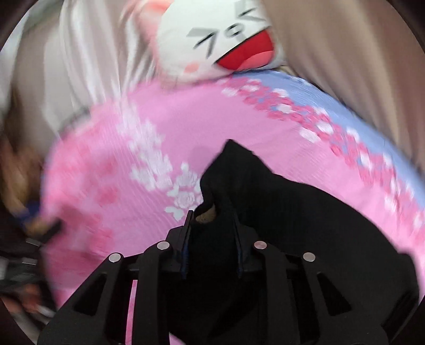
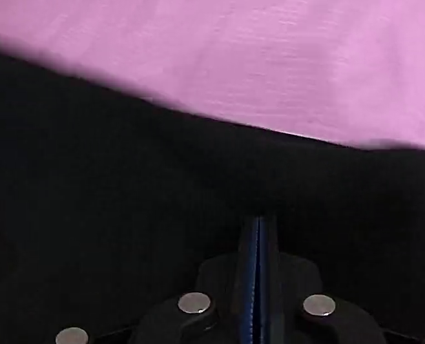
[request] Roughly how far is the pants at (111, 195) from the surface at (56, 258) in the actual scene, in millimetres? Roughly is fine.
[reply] Roughly 41mm
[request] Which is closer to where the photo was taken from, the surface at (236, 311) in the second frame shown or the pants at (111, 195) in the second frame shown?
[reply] The surface at (236, 311) in the second frame shown
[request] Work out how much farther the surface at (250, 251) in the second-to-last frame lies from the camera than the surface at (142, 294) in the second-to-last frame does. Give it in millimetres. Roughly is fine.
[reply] Roughly 30mm
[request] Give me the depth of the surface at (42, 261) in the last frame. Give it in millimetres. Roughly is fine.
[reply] Roughly 174mm
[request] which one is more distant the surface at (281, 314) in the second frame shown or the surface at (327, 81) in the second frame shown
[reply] The surface at (327, 81) in the second frame shown
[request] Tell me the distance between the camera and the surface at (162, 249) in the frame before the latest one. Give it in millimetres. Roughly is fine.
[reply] Roughly 66mm
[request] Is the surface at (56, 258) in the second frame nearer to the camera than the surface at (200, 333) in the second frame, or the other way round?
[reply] The surface at (200, 333) in the second frame
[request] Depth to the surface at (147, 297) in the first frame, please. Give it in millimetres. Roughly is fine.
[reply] Roughly 39mm
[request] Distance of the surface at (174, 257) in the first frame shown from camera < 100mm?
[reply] Yes
